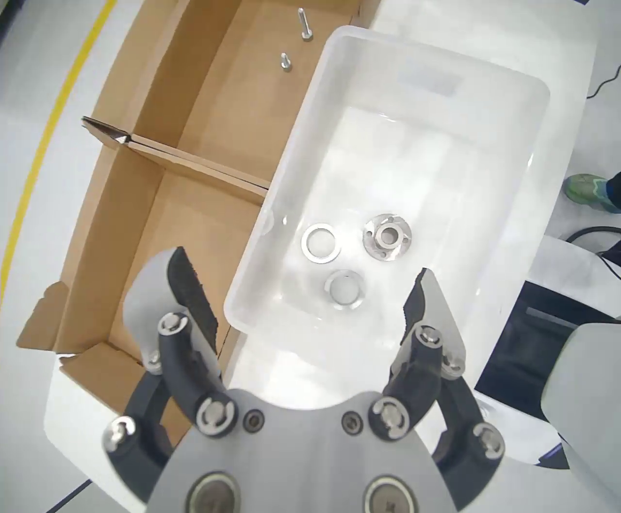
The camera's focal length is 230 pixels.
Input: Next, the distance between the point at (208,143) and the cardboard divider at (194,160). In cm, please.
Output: Roughly 9.0 centimetres in a straight line.
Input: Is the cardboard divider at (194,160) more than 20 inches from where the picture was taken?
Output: no
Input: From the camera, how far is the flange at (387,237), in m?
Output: Around 0.267 metres.
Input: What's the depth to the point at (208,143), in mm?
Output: Looks like 327 millimetres.
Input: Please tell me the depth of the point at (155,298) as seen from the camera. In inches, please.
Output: Looks like 3.2 inches.
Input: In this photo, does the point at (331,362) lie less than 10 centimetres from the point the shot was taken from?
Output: no
